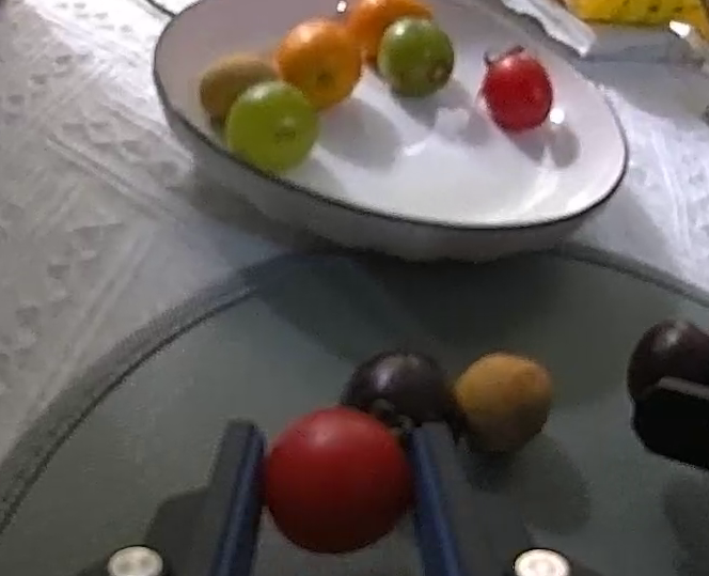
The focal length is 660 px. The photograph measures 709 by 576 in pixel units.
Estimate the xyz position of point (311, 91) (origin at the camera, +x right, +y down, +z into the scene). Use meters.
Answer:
(-0.015, -0.070, 0.227)

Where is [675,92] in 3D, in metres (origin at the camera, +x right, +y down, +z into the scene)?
(0.195, -0.117, 0.350)

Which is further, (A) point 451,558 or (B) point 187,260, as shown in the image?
(B) point 187,260

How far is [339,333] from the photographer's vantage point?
0.593ft

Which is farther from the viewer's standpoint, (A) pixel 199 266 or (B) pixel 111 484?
(A) pixel 199 266

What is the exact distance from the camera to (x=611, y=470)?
167mm

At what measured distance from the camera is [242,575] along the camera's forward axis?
0.089 metres

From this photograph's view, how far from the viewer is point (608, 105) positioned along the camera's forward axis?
0.804 feet

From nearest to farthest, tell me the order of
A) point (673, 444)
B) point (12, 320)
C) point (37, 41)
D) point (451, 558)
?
point (451, 558) < point (673, 444) < point (12, 320) < point (37, 41)

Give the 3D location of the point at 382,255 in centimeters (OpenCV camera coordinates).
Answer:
(0.9, -1.0, 20.5)

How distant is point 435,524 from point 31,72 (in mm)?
241

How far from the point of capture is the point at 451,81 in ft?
0.913

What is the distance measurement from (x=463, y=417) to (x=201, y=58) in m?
0.163

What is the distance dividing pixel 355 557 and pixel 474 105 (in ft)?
0.647

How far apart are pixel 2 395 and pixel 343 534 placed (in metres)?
0.094

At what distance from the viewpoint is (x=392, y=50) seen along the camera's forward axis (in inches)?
9.70

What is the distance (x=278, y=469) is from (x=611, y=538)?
0.096 meters

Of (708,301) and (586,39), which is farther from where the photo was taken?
(586,39)

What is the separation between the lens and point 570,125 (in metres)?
0.254

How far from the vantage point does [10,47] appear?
9.74 inches

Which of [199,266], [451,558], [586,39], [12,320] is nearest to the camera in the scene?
[451,558]

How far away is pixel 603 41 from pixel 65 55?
284 mm

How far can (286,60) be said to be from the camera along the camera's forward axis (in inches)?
8.83
